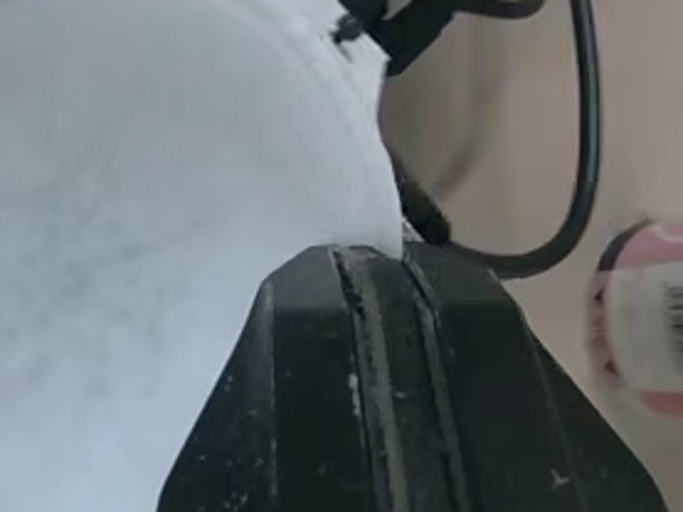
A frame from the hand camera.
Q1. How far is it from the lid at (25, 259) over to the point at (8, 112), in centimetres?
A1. 1.7 centimetres.

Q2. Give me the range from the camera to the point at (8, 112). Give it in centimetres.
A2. 10.4 centimetres.

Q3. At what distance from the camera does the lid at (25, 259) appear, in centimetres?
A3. 11.0 centimetres.

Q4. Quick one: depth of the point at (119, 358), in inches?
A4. 4.3 inches.

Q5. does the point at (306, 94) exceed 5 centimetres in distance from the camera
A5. Yes.

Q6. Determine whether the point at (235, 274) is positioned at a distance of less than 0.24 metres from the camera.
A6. Yes.

